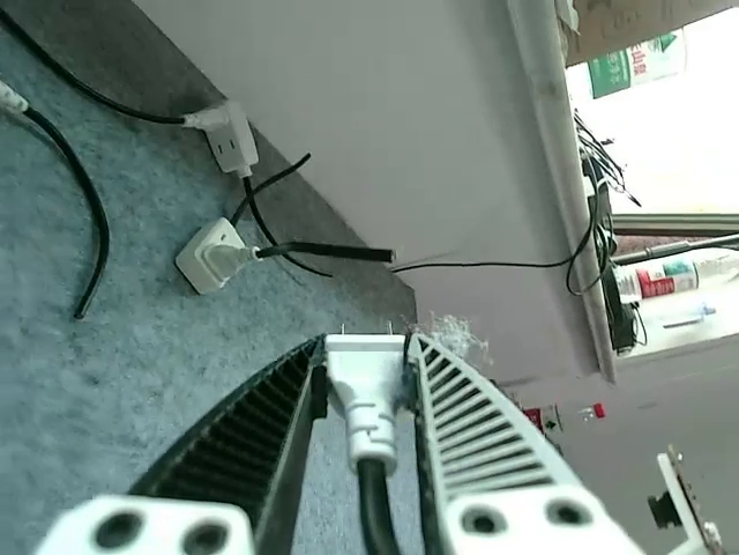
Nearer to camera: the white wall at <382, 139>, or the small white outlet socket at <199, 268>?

small white outlet socket

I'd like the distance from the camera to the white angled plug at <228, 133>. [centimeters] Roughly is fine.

40

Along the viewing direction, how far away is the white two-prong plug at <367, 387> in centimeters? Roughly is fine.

12

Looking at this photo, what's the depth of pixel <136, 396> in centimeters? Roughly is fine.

29

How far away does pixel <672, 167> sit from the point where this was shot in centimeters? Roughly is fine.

81

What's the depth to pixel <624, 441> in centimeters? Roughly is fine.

126

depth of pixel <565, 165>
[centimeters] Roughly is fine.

49

